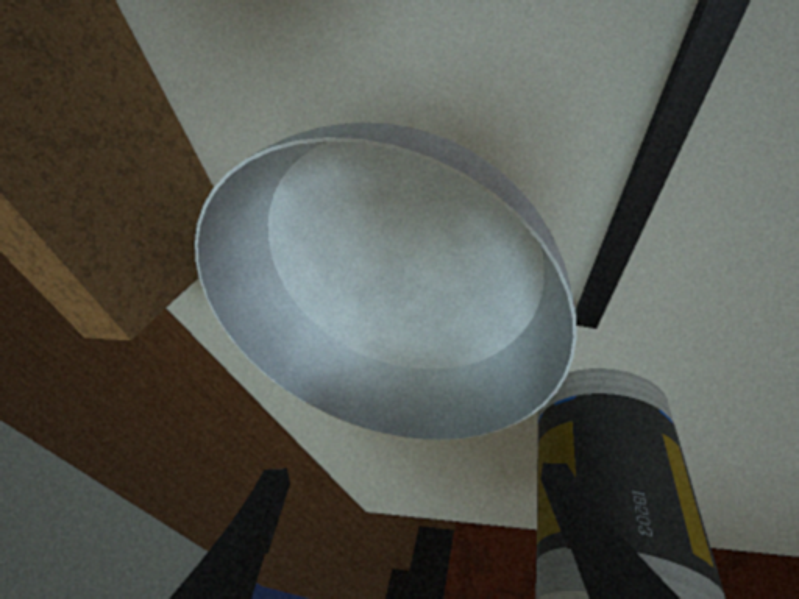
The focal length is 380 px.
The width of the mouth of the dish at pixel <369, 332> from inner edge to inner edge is 14.7 cm.
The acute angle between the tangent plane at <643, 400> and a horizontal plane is 89 deg.
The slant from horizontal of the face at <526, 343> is 66 deg.
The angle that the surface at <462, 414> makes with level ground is 83 deg.
